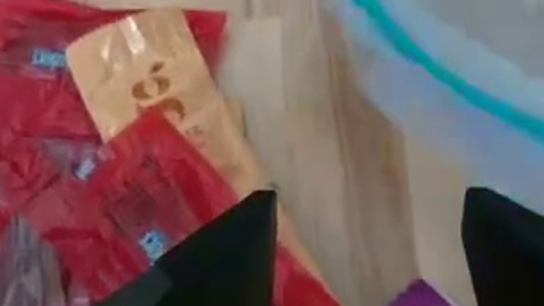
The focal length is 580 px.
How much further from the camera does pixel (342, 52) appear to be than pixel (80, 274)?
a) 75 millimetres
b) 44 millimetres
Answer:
b
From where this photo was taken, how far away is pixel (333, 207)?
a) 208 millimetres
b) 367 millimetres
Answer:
a
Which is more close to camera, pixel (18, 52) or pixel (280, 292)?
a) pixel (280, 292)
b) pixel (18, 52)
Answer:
a
